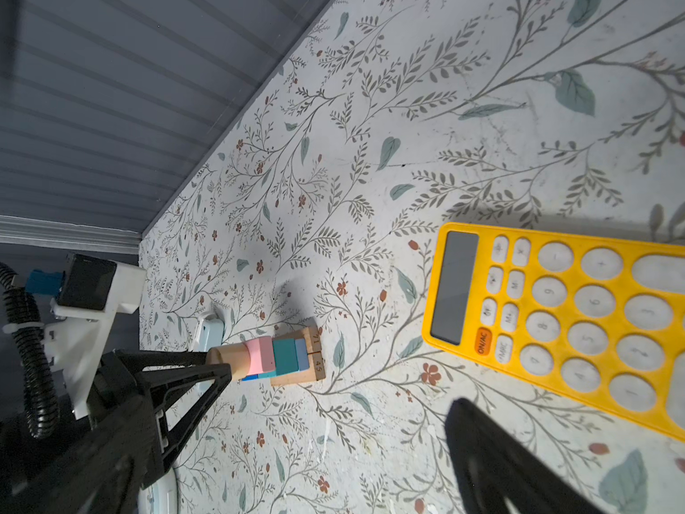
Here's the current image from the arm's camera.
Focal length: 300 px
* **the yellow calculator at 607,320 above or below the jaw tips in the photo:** above
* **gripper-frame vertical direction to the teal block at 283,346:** down
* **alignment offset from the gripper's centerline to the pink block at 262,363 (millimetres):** left: 31, down: 125
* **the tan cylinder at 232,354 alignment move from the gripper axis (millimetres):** left: 59, down: 123
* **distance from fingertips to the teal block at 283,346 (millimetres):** 206
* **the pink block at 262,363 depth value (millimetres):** 271
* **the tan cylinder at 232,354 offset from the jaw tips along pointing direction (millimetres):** 143
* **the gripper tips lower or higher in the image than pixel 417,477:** higher
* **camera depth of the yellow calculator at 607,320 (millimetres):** 161
